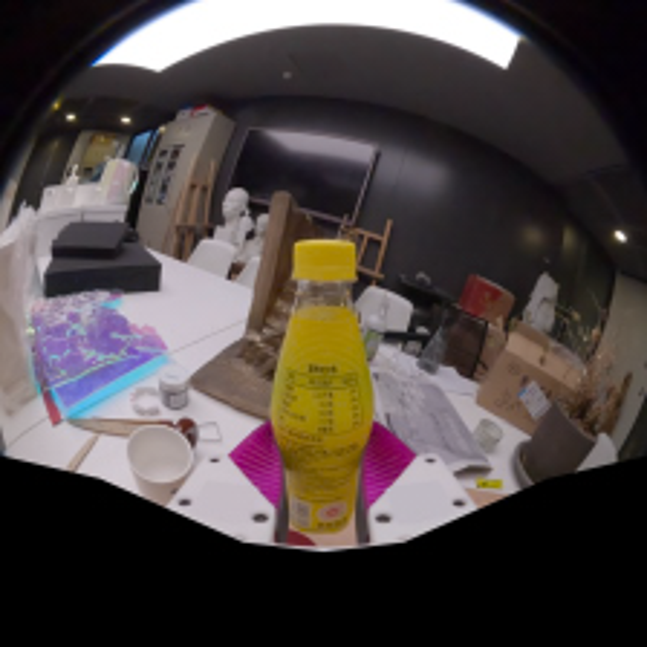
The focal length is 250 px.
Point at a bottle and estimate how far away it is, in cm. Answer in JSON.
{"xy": [322, 394], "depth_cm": 10.6}
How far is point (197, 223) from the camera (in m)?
2.43
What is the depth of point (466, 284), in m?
2.00
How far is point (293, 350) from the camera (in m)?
0.11
